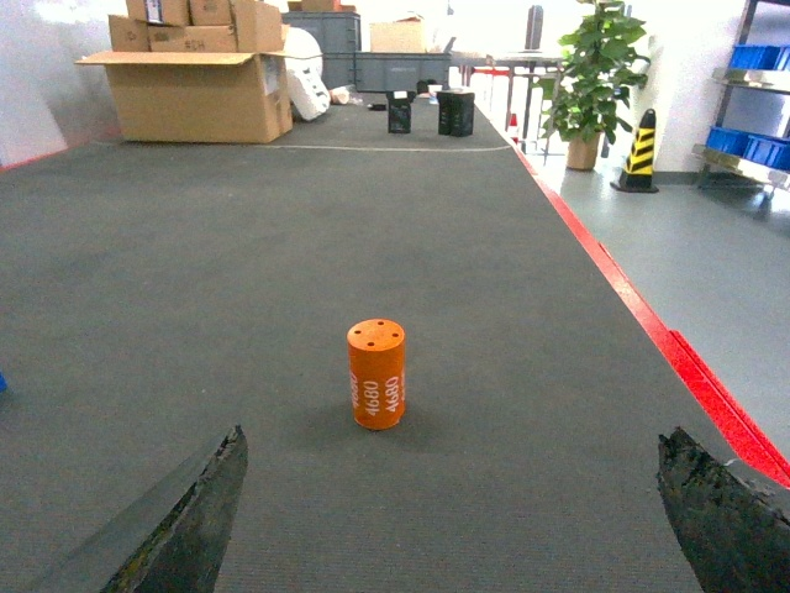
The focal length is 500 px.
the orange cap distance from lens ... 37.5 centimetres
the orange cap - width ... 4.2 centimetres
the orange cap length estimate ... 9.1 centimetres
